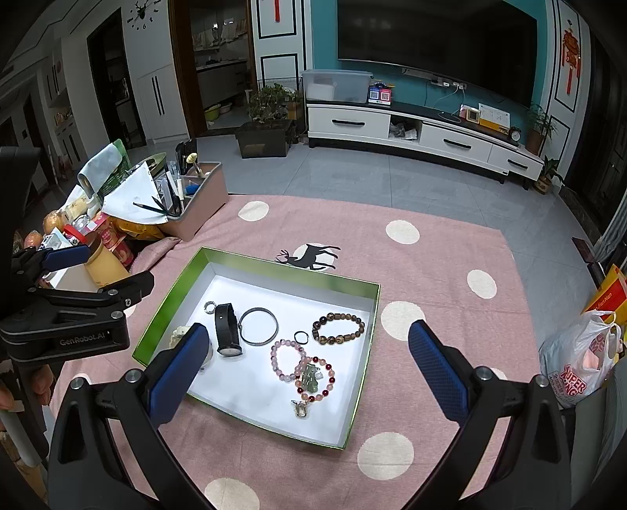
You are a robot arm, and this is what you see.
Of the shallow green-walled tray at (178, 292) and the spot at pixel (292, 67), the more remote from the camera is the spot at pixel (292, 67).
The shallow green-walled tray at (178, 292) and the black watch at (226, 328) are 3.9 in apart.
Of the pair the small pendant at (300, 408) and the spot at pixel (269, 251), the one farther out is the spot at pixel (269, 251).
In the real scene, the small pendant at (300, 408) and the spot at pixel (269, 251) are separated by 11.1 in, point to point.
